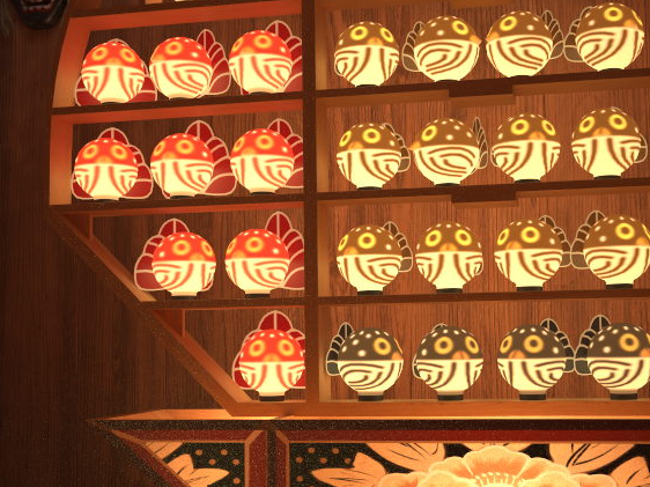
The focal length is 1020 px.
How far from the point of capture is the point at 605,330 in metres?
2.02

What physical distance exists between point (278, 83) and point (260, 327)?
0.54m

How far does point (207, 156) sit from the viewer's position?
2.27 meters

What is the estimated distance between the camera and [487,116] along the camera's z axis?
2.72 metres

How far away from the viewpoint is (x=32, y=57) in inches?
121

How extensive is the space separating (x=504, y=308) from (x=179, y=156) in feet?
3.16

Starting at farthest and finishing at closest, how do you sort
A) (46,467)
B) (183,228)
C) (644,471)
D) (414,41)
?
(46,467) > (183,228) > (414,41) > (644,471)

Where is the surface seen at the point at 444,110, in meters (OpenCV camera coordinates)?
(0.32, -0.36, 2.75)

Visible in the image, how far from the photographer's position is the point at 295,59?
2317mm

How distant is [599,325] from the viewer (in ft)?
6.91

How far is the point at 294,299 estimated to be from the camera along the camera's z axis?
215cm

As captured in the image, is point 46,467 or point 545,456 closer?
point 545,456

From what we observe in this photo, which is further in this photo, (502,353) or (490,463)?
(502,353)

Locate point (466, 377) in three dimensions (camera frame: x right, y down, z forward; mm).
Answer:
(288, 273, 2062)

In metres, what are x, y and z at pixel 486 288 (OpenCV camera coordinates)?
(0.43, 0.12, 2.68)

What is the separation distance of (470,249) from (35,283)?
146cm

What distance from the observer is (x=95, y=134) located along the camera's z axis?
2.99 meters

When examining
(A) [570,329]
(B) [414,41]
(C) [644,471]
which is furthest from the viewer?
(A) [570,329]

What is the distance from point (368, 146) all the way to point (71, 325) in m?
1.24

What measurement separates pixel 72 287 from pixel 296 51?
108 cm

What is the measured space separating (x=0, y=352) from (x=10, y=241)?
32 centimetres

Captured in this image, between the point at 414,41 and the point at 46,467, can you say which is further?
the point at 46,467

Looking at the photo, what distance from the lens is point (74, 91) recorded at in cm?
242
